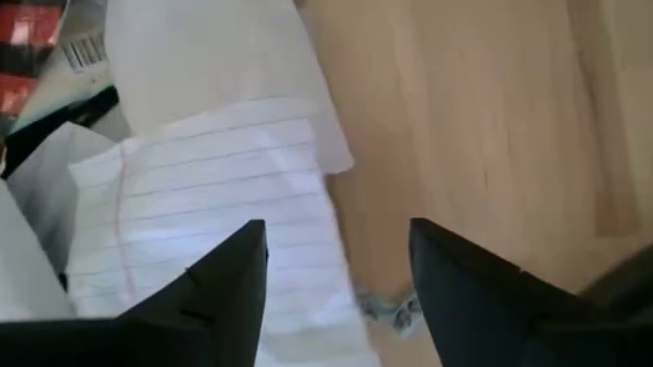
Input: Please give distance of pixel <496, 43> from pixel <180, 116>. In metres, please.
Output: 0.145 metres.
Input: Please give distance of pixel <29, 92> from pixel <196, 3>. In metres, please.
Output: 0.089 metres.
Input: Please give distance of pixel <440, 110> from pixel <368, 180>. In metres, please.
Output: 0.044 metres.
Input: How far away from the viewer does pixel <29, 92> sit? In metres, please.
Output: 0.179 metres.
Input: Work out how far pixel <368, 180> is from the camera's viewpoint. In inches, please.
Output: 7.2 inches.
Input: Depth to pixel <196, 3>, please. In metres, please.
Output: 0.183 metres.
